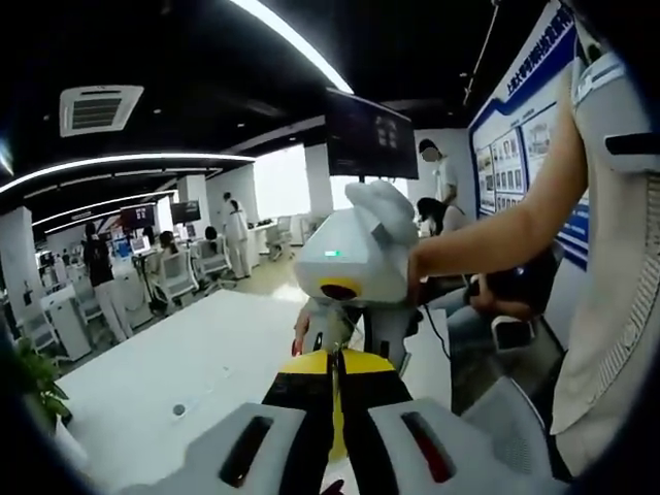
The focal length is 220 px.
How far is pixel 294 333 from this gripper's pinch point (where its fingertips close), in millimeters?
657

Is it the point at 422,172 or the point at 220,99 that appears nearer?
the point at 220,99

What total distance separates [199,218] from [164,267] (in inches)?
64.44

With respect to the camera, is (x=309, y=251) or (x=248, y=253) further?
(x=248, y=253)

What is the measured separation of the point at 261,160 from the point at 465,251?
6.050 metres

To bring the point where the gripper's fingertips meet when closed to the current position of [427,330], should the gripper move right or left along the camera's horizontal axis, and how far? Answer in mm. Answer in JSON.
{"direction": "right", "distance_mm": 306}

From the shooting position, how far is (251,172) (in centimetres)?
552.0

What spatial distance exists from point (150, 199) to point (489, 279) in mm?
7924

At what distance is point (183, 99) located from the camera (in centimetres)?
195.6

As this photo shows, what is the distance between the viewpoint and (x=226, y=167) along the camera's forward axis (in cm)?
568.1

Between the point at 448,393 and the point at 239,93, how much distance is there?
3687mm

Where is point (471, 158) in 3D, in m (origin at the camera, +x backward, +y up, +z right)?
(-3.608, 1.860, 2.851)

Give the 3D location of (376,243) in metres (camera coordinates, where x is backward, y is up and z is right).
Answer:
(-0.125, 0.002, 0.025)

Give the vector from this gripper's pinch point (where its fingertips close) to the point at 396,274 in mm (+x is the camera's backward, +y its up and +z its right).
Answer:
(-1, 34, 39)

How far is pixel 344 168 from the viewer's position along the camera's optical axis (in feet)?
2.511

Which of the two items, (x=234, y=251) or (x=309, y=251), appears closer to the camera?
(x=309, y=251)

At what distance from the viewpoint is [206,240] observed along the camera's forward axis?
2763 mm

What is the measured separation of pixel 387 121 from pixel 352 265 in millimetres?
991

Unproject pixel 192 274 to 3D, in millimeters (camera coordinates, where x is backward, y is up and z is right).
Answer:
(-2346, -344, -1812)

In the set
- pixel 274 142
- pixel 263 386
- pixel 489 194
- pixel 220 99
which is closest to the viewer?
pixel 263 386

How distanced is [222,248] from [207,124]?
2.335 metres

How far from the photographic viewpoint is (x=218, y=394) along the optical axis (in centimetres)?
42.1

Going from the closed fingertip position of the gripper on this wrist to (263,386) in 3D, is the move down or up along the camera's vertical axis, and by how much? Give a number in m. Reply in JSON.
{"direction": "down", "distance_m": 0.313}

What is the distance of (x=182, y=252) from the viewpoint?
82.64 inches

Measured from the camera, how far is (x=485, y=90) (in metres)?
1.912

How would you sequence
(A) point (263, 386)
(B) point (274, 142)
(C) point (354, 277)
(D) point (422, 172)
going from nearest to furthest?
(C) point (354, 277) → (A) point (263, 386) → (D) point (422, 172) → (B) point (274, 142)

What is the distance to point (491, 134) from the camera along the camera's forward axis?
2.317 m
